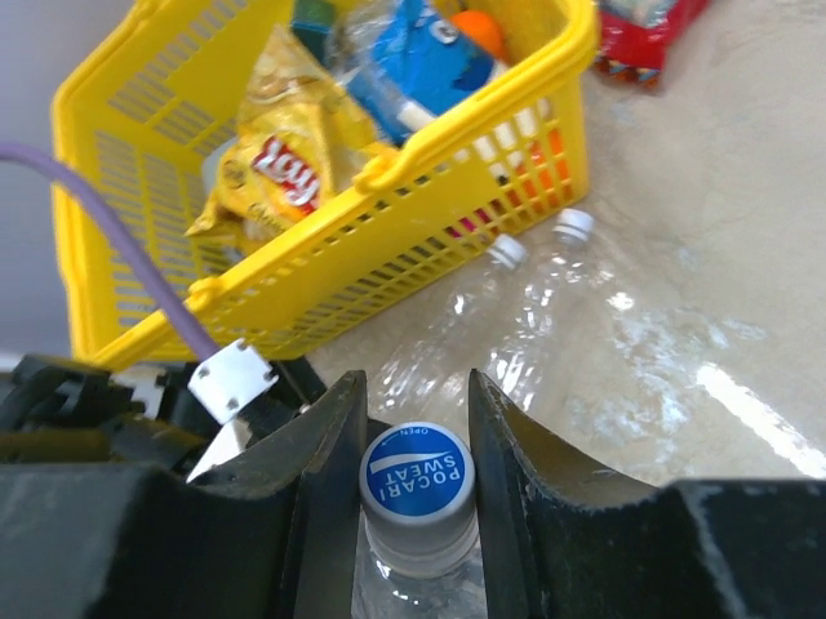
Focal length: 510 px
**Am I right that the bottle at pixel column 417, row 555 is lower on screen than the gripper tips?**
yes

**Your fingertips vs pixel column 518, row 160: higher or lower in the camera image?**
lower

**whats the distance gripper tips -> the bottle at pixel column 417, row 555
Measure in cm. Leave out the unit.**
4.8

